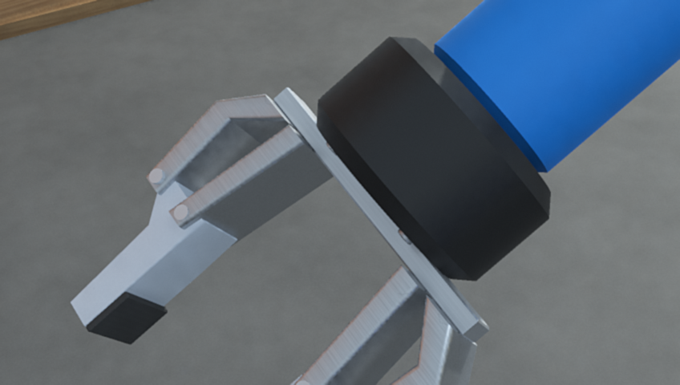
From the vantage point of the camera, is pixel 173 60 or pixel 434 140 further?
pixel 173 60

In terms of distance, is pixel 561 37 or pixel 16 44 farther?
pixel 16 44

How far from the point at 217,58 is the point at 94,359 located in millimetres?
277

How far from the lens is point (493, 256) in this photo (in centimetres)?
27.1

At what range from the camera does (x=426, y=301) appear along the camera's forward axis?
0.261 metres

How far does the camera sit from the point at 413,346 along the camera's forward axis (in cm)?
44.2

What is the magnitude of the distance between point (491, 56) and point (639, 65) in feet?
0.125

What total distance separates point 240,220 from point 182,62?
378 mm

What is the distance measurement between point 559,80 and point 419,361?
0.078 metres

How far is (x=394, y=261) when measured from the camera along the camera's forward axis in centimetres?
49.0

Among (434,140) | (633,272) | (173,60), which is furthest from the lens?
(173,60)

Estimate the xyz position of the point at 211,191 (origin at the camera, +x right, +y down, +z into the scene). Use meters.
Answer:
(-0.036, 0.000, 0.293)

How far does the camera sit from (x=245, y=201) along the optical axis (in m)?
0.299

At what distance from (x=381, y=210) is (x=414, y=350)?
6.76 inches

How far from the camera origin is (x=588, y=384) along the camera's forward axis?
1.378ft

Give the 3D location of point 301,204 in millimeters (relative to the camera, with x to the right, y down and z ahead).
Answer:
(-19, 6, 531)

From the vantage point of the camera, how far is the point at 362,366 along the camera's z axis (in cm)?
27.1

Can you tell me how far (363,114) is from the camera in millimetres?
261

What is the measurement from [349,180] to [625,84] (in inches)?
3.05

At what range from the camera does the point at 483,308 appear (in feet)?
1.511

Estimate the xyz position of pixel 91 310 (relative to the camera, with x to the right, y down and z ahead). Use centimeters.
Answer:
(-7.1, 3.4, 29.9)

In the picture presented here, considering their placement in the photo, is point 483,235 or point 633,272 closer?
point 483,235

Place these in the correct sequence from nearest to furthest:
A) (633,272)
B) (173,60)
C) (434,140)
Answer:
(434,140) < (633,272) < (173,60)
